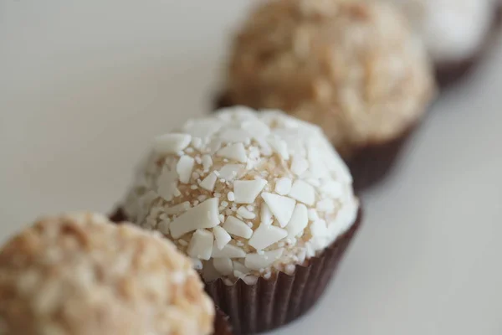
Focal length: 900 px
### From this vantage point, how far off is the surface at x=325, y=31 in m? Answer in a sentence.
From where the picture was taken, the surface at x=325, y=31 is about 0.155 metres away.

### Between the surface at x=2, y=152 and the white chocolate candy seen at x=245, y=193, which is further from where the shot was taken? Answer in a sentence.
Measured from the camera, the farther of the white chocolate candy seen at x=245, y=193 and the surface at x=2, y=152 is the surface at x=2, y=152.

### Relative to the camera, is the surface at x=151, y=95 farther off than the surface at x=170, y=227?
yes

### Say how far the surface at x=151, y=95 is from the white chocolate candy seen at x=245, y=193. In m, please. Answer in a sentence.
The distance of the surface at x=151, y=95 from the white chocolate candy seen at x=245, y=193 is about 0.065 metres.

